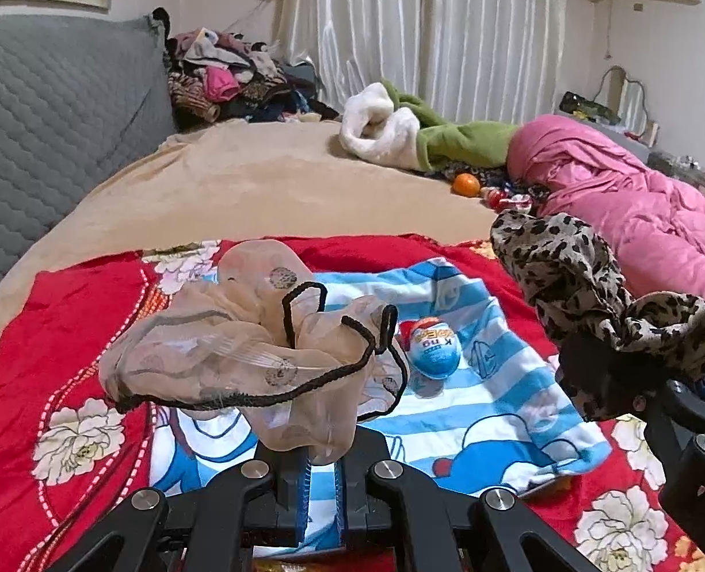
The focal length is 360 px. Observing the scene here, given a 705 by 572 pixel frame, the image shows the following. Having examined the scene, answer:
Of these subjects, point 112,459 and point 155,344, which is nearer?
point 155,344

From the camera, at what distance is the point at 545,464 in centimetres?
23.0

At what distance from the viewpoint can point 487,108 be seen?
2353 mm

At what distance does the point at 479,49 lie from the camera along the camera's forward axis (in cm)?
206.5

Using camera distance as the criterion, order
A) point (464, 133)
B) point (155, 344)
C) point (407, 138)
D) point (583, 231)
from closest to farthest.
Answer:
point (155, 344) < point (583, 231) < point (464, 133) < point (407, 138)

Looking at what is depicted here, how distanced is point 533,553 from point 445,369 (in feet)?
0.823

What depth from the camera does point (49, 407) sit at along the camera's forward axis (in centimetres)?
20.8

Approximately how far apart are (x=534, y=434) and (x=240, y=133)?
4.250 ft

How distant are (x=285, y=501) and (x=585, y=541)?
27.6 centimetres

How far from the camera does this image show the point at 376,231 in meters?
0.577

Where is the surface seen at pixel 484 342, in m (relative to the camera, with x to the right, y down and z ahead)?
(0.128, 0.054, 0.326)

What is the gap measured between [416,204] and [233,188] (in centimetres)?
37.7

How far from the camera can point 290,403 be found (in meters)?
0.073

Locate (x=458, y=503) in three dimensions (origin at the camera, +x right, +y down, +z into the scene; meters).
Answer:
(0.025, 0.049, 0.068)

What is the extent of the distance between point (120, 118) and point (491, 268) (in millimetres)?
1138

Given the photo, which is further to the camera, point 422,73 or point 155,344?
point 422,73

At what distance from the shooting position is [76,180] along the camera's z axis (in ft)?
2.193

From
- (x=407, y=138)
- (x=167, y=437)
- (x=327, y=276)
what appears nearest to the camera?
(x=167, y=437)

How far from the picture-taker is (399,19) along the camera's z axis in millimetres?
1868

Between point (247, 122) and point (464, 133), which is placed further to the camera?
point (247, 122)

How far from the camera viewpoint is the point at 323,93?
82.63 inches

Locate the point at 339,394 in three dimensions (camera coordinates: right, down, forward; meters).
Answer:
(-0.003, 0.025, 0.079)

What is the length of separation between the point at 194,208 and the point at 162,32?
1.280 metres
